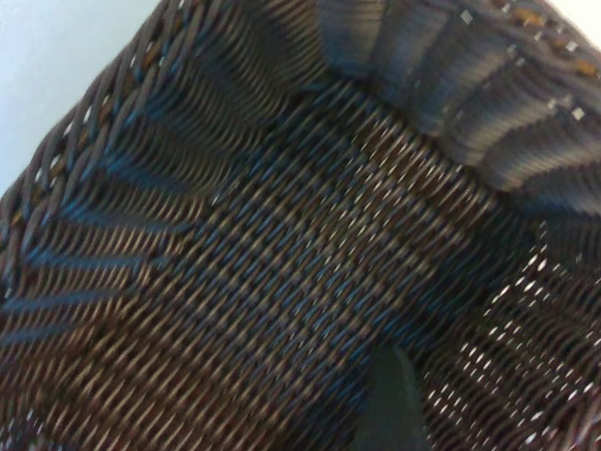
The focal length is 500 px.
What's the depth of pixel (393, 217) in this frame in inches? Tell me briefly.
Approximately 9.5 inches.
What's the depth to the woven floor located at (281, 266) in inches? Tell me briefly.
Estimated at 9.8 inches.
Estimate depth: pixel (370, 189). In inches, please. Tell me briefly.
Around 9.5 inches.
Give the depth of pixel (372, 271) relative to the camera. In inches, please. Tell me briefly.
That's 9.7 inches.
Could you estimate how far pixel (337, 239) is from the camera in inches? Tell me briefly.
The depth is 9.7 inches.
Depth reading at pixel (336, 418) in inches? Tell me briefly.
Depth: 10.2 inches.
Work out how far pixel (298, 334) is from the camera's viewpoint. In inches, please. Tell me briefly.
Pixel (298, 334) sits about 10.0 inches away.
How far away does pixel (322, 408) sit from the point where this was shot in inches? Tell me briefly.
It's roughly 10.2 inches from the lens.
